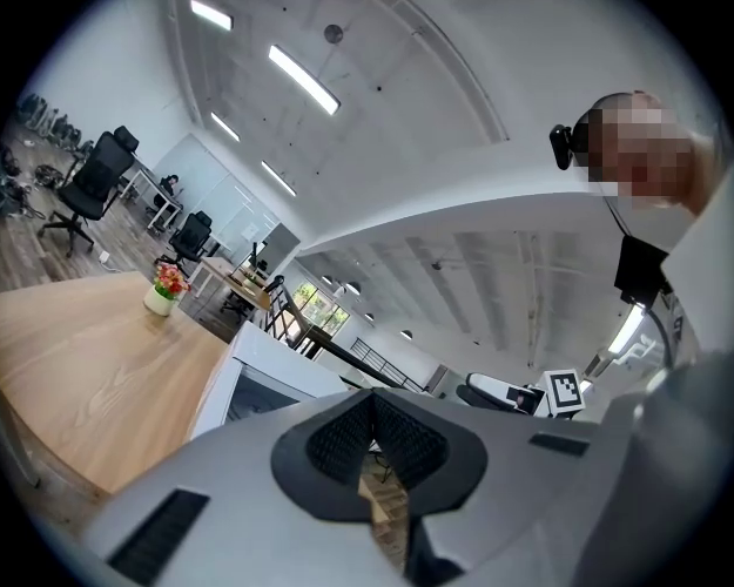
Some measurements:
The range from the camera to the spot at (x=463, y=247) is two hundred ninety-two centimetres.
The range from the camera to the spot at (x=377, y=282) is six hundred twenty-eight centimetres.
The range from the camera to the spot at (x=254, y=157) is three hundred seventy-four centimetres.
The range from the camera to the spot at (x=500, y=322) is three hundred sixty-seven centimetres.
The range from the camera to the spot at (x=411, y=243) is three hundred eighty-two centimetres.
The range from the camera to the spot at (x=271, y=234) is four hundred seventy-three centimetres.
